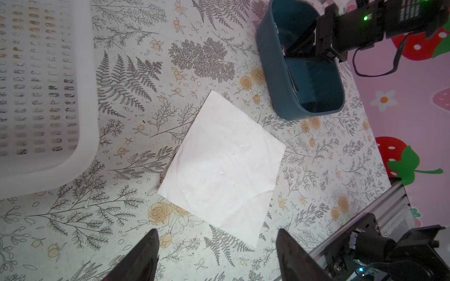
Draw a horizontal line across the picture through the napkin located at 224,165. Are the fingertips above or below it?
below

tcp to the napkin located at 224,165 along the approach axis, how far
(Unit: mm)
178

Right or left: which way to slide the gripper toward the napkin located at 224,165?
right

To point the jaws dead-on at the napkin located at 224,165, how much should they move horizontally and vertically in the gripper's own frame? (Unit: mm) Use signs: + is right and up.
13, -66

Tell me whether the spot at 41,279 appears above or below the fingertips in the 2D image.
below

